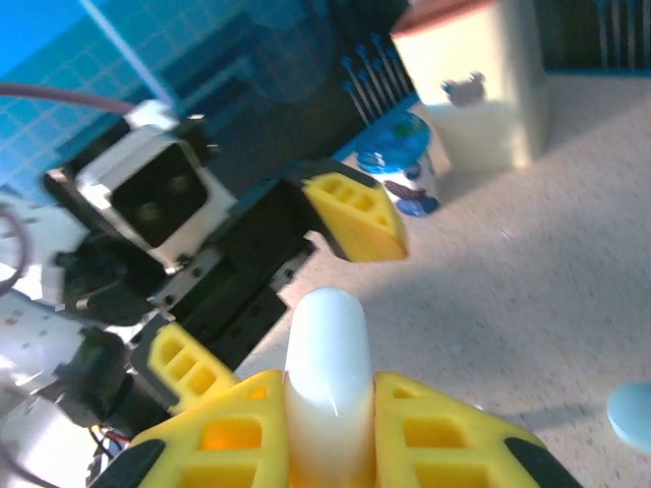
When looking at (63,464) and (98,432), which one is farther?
(63,464)

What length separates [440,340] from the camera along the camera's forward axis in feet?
1.260

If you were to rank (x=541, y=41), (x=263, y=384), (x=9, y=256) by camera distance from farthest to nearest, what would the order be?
(x=541, y=41)
(x=9, y=256)
(x=263, y=384)

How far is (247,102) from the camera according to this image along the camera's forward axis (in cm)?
70.9

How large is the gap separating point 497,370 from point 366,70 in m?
0.635

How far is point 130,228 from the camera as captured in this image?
0.553ft

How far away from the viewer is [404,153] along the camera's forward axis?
0.464 meters

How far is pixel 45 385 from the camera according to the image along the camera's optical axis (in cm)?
39.4

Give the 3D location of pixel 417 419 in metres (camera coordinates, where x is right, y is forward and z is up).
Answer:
(0.016, 0.070, -0.030)

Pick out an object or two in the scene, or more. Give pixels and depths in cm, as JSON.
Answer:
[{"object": "charging case", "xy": [326, 358], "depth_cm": 8.6}]

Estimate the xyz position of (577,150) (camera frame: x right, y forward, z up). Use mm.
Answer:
(297, 468, 115)

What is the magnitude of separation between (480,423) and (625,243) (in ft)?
1.250

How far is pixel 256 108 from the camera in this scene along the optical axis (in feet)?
2.365

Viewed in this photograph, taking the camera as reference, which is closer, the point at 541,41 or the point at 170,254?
the point at 170,254

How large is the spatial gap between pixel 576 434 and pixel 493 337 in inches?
3.91

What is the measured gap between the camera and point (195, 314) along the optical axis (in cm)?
21.0

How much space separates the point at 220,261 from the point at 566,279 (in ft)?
1.029

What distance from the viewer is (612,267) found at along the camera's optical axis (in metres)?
0.348
